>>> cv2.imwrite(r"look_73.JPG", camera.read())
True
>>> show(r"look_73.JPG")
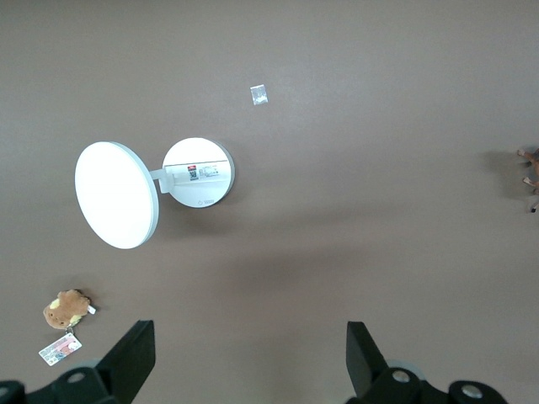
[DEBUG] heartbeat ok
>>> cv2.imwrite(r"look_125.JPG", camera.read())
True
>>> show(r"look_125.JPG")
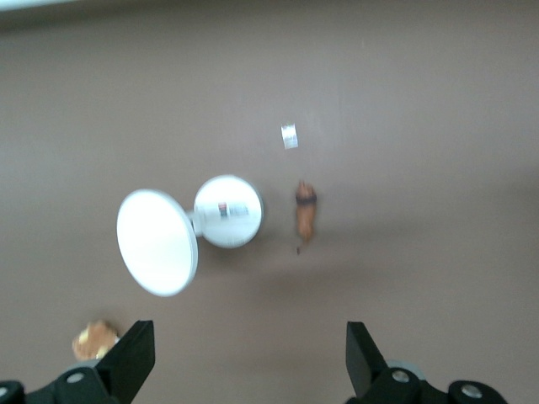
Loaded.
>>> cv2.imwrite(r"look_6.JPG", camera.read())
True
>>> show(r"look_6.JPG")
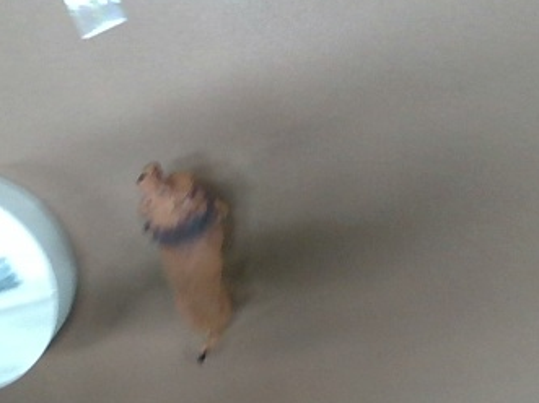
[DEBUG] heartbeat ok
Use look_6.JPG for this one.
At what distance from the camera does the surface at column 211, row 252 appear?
11.8 inches
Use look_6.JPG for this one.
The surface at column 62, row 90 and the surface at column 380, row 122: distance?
6.5 inches
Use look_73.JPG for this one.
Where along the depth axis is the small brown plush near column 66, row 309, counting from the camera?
23.9 inches
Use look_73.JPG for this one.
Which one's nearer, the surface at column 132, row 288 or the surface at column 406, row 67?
the surface at column 406, row 67
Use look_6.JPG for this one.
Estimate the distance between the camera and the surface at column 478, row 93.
13.0 inches
